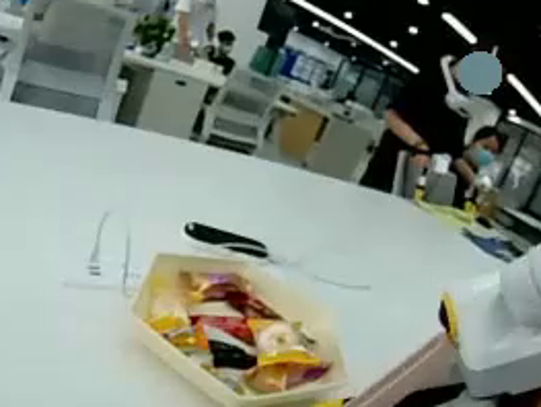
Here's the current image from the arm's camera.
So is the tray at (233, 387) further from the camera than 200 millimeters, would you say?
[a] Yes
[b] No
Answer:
[a] Yes
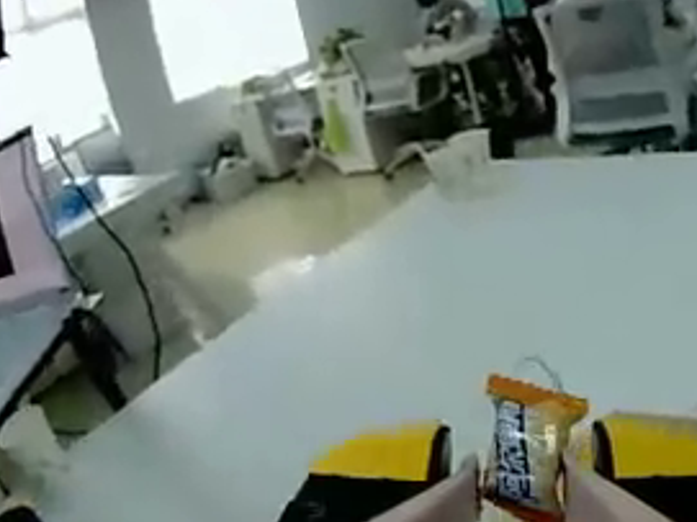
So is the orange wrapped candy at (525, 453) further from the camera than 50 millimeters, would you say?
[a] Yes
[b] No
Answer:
[a] Yes
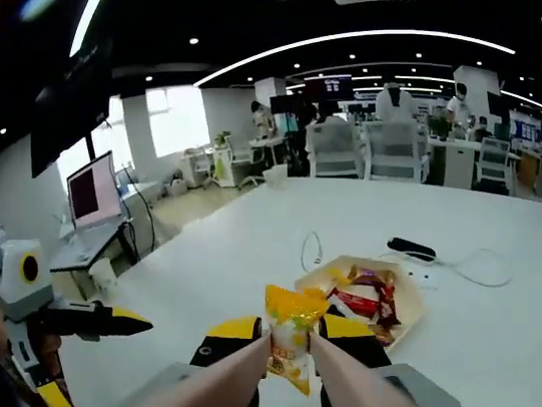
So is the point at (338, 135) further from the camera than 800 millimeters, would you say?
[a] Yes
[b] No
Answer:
[a] Yes
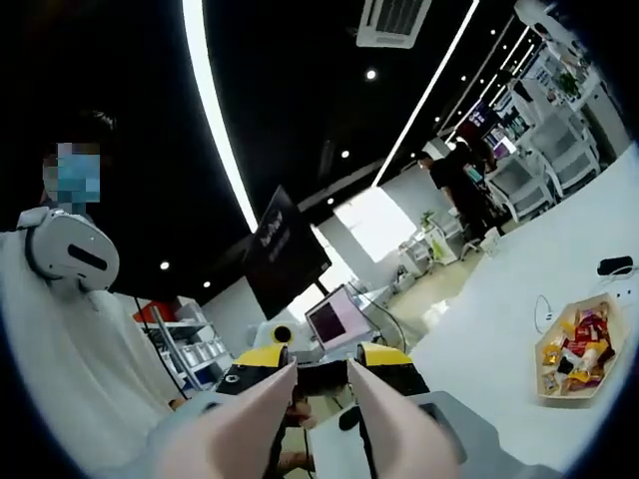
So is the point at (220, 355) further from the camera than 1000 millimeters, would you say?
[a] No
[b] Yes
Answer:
[b] Yes
